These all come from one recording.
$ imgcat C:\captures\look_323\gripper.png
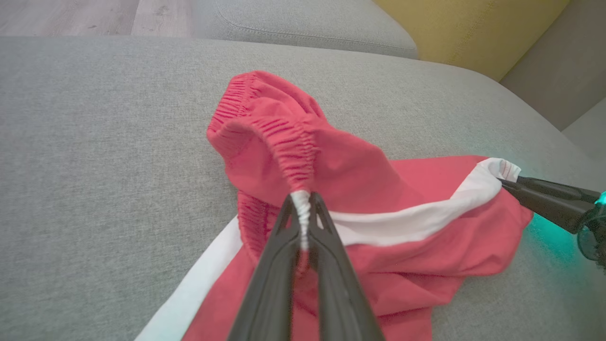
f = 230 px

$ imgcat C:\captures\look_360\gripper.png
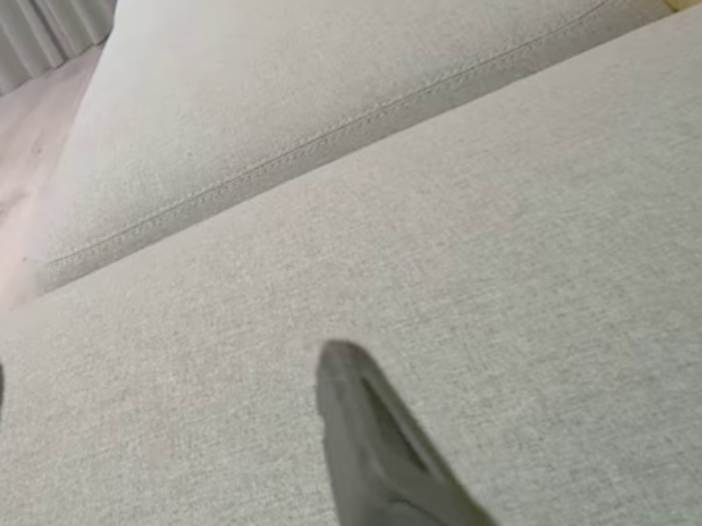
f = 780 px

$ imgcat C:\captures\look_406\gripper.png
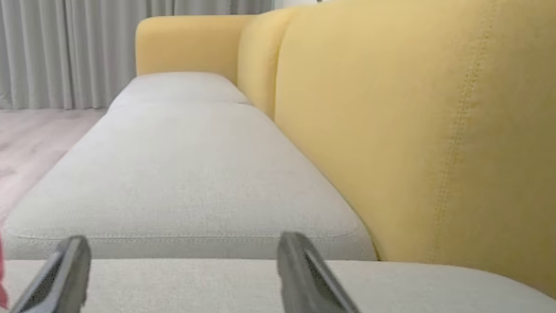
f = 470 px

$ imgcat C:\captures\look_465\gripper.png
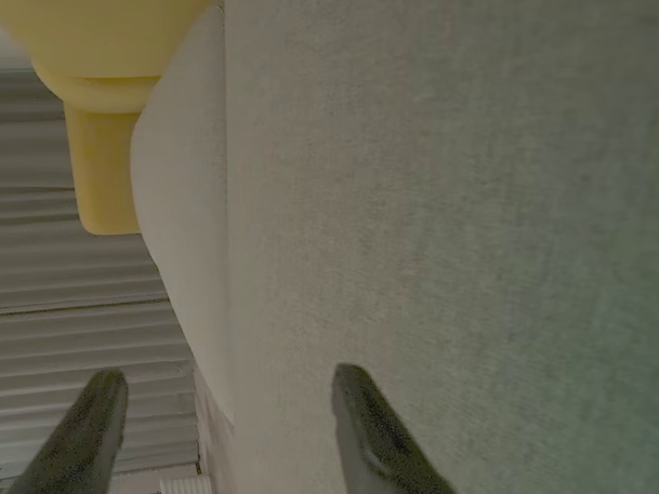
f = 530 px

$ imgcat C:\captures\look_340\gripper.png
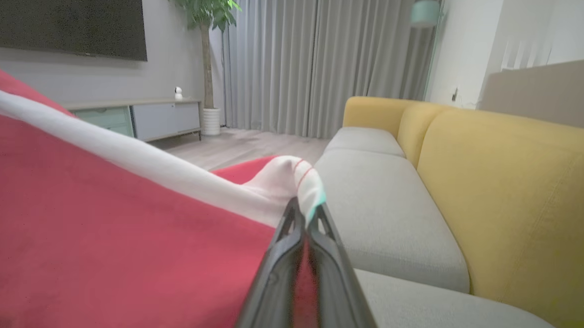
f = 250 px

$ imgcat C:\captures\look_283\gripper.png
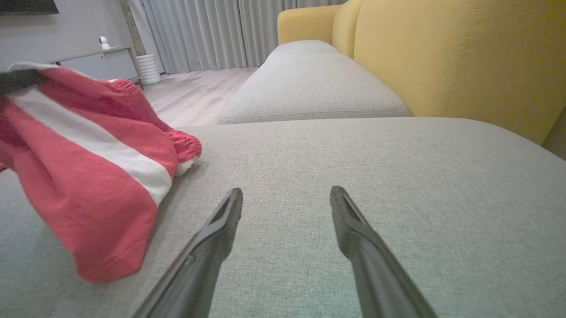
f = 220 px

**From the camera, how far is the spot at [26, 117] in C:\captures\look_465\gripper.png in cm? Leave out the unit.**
335.4

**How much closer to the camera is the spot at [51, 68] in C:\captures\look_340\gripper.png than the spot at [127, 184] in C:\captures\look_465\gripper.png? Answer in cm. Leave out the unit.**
77.0

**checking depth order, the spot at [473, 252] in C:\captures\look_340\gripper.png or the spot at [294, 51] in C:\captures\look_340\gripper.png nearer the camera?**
spot at [473, 252] in C:\captures\look_340\gripper.png

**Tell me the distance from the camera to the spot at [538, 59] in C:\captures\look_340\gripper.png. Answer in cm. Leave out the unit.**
131.6

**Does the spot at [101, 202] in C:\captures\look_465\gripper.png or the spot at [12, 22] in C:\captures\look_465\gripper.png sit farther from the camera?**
spot at [101, 202] in C:\captures\look_465\gripper.png

